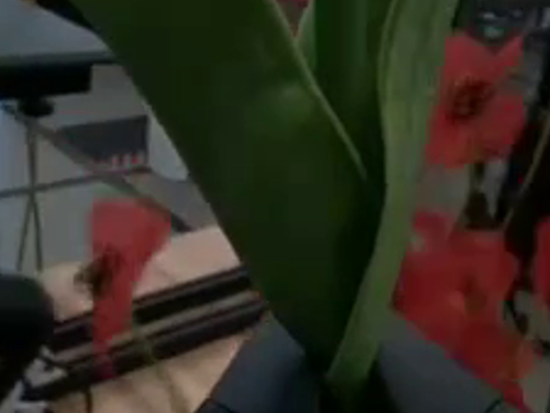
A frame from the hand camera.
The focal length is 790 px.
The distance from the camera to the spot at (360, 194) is 0.09m.
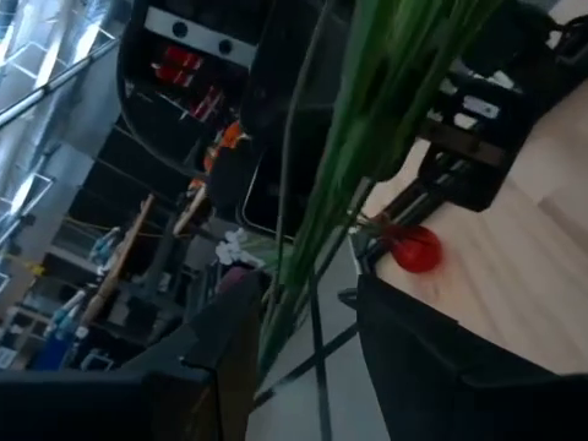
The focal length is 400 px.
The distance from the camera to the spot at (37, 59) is 4.26m.
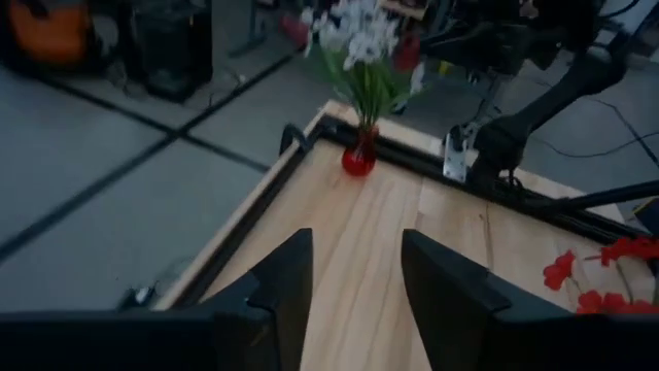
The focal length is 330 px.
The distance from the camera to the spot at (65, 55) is 2.22m.
